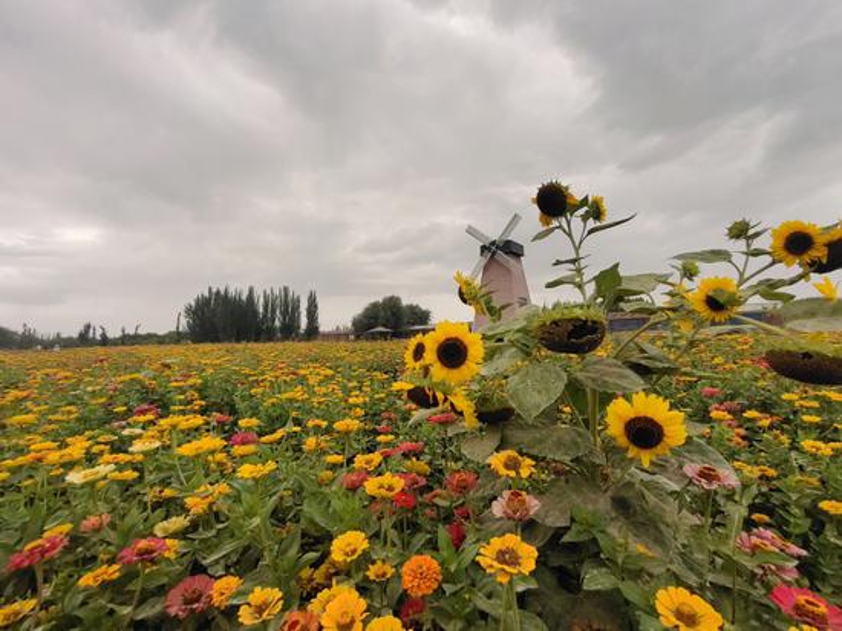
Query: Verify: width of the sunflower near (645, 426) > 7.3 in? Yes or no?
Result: No.
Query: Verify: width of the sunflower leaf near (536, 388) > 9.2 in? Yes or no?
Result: No.
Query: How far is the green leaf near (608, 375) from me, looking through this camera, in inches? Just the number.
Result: 32.2
